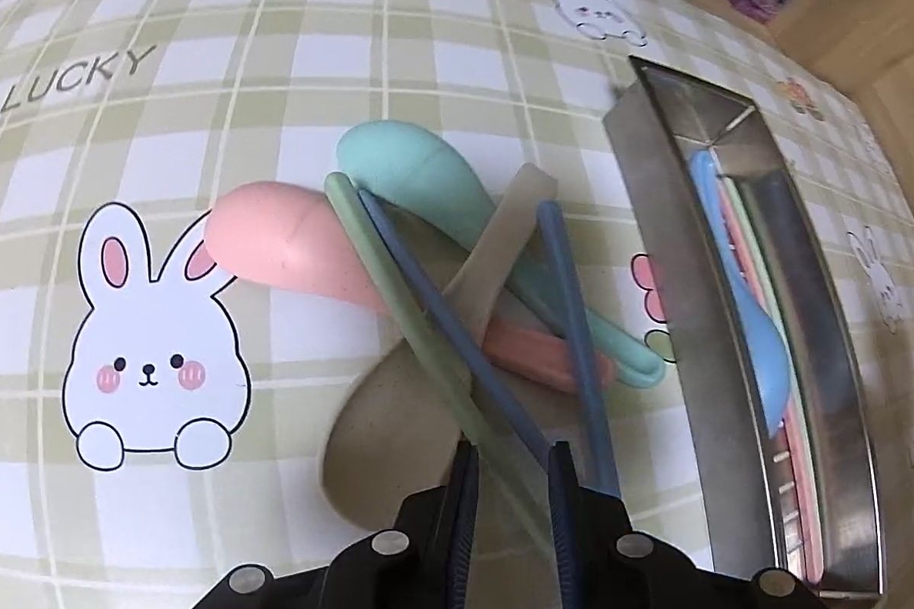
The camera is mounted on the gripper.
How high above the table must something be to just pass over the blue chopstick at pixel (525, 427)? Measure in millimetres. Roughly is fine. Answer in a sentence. Its top is 23 mm up.
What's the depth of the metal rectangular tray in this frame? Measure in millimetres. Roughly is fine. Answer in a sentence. I'd say 225 mm.
